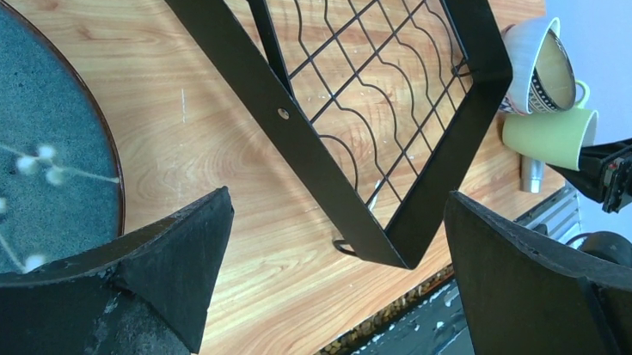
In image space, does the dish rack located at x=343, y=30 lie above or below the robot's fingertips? Above.
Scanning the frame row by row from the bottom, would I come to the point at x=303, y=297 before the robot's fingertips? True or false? True.
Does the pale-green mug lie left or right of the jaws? Right.
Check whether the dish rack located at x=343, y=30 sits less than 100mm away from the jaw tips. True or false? False.
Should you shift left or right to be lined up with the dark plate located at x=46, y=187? Left.
